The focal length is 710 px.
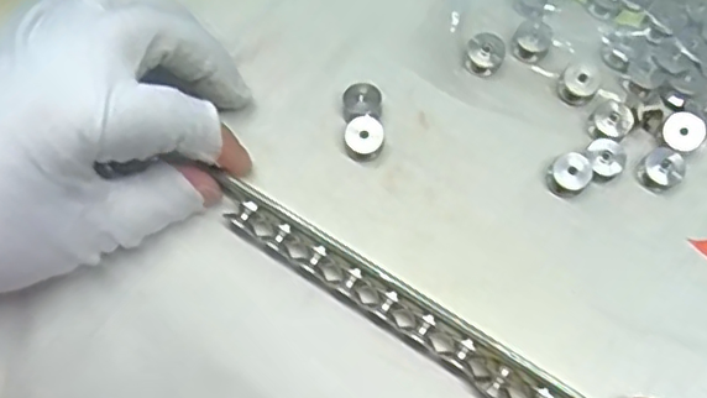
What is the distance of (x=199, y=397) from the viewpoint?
0.241m

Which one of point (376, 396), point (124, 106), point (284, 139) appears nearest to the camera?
point (124, 106)

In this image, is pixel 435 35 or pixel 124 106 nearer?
pixel 124 106

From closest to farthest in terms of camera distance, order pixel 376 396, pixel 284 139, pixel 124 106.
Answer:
1. pixel 124 106
2. pixel 376 396
3. pixel 284 139

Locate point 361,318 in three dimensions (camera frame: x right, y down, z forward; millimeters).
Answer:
(3, 43, 254)

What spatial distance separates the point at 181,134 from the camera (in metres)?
0.231

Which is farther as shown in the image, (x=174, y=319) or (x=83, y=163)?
(x=174, y=319)

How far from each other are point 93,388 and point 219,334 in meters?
0.046

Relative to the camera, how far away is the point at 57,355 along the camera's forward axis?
0.246 m

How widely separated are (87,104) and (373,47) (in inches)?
4.60

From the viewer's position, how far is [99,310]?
25.1 cm

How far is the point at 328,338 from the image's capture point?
0.819 feet

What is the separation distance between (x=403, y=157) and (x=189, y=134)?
0.083m

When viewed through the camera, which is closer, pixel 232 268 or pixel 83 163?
pixel 83 163

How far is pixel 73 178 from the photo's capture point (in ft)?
0.723

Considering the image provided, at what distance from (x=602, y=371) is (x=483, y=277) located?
51 millimetres

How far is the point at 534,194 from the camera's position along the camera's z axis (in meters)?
0.268

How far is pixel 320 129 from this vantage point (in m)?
0.274

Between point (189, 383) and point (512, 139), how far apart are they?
15.0 cm

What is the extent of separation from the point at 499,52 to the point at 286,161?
0.093 metres

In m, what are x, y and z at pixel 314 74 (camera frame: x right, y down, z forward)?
(-0.015, -0.049, 0.280)

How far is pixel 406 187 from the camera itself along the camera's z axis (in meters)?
0.268

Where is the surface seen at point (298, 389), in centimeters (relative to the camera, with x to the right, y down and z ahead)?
(-1.9, 6.5, 24.2)
